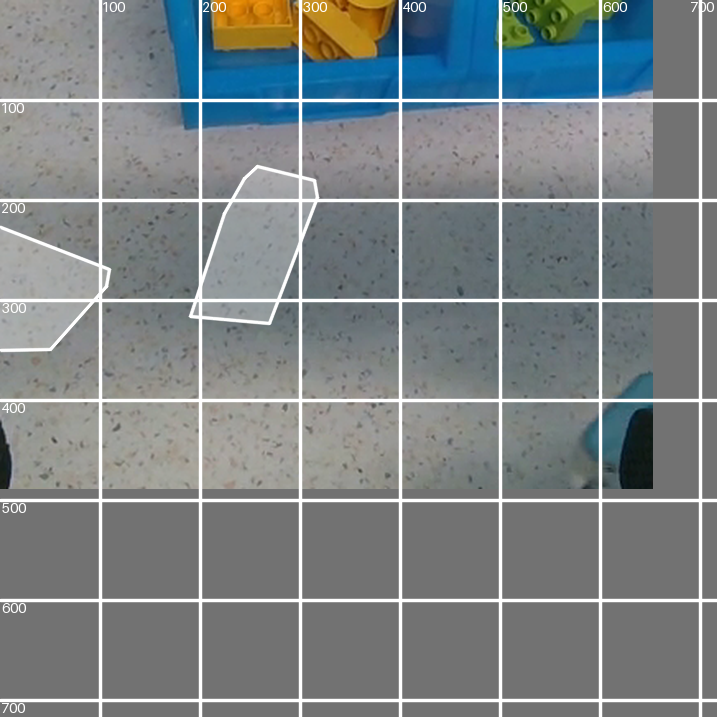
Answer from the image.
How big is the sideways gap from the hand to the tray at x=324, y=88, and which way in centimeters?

Right 0.4 cm.

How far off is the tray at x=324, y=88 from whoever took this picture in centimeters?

Approximately 33.7 cm.

